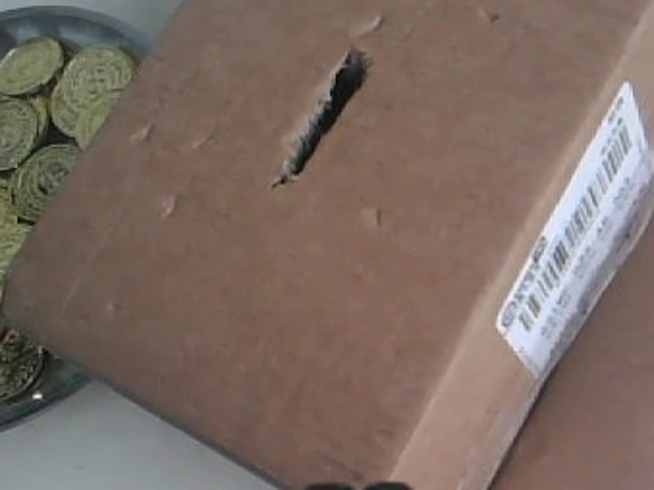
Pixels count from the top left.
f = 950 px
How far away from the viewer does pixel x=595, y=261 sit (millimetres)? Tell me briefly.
Measured from the camera, pixel x=595, y=261 is 281 millimetres away.

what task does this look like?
Probably putting coins from the dish through the slot, though no coin is being moved in this shot.

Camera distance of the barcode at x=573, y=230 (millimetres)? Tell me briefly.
The camera depth at the barcode at x=573, y=230 is 261 millimetres.

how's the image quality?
It's soft and low-res, with the label's small print too blurry to read.

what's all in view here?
brown cardboard with a slot, white barcode label, gold coins in a grey round dish

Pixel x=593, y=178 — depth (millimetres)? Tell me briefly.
Pixel x=593, y=178 appears at a camera distance of 259 millimetres.

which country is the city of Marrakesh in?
Morocco

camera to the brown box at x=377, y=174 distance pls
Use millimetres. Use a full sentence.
From the viewpoint of this photo, the brown box at x=377, y=174 is 257 millimetres away.

